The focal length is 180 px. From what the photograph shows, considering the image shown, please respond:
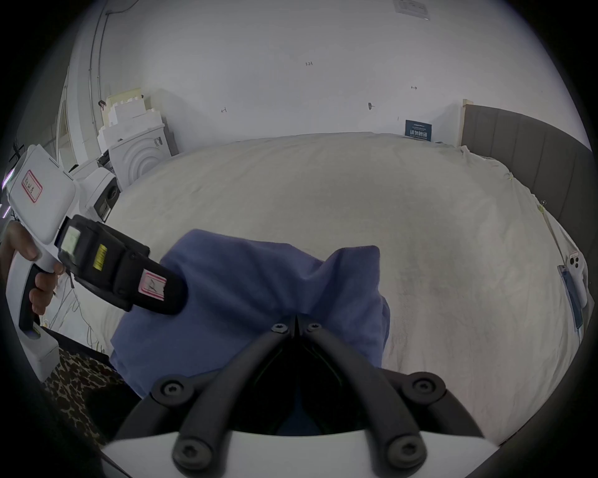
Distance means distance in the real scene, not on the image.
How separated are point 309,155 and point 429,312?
1.536 ft

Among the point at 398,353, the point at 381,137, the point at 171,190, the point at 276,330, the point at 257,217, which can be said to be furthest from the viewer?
the point at 381,137

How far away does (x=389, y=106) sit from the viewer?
752 mm

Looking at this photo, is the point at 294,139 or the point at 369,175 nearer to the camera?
the point at 369,175

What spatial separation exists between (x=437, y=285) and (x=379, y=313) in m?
0.090

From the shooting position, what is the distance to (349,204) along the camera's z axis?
0.836ft

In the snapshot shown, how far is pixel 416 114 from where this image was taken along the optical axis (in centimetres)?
72.4

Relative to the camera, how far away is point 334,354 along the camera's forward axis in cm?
6.3

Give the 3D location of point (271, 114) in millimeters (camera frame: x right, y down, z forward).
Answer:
(-182, -813, 960)

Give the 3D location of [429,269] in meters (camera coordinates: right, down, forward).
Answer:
(0.139, 0.032, 0.155)

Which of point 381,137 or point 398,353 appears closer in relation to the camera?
point 398,353

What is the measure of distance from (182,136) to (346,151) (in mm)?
1521

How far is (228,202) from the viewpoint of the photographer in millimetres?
301

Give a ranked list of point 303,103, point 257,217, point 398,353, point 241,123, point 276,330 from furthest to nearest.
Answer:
1. point 241,123
2. point 303,103
3. point 257,217
4. point 398,353
5. point 276,330

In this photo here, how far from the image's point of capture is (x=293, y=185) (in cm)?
31.8

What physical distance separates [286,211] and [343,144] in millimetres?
454

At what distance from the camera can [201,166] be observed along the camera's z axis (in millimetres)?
560

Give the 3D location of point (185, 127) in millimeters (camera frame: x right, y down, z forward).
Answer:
(-975, -961, 1107)

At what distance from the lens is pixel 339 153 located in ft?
1.528

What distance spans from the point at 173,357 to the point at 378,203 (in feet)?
1.033

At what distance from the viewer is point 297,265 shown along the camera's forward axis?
0.137 m

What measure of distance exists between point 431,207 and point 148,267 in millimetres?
368

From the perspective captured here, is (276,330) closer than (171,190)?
Yes
